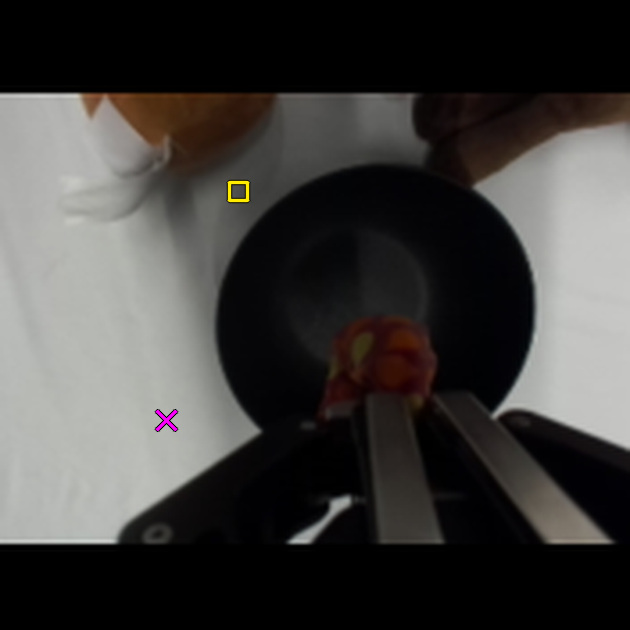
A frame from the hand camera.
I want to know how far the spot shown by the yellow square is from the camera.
10.5 inches
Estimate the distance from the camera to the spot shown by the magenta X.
12.0 inches
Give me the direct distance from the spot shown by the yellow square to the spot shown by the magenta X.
6.6 inches
